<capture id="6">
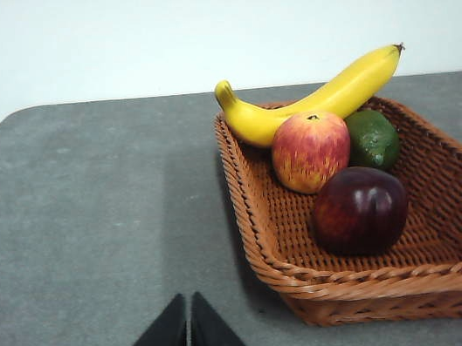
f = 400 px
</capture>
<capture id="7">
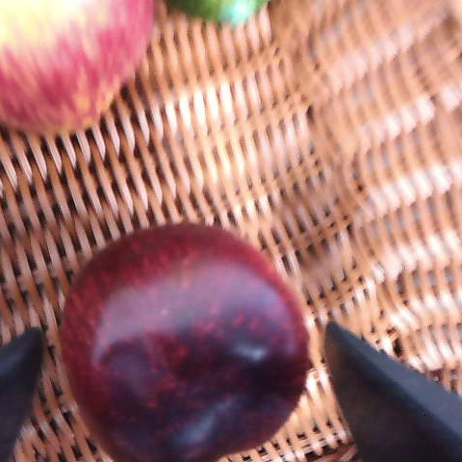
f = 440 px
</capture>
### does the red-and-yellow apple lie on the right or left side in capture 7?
left

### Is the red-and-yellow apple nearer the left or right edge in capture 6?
right

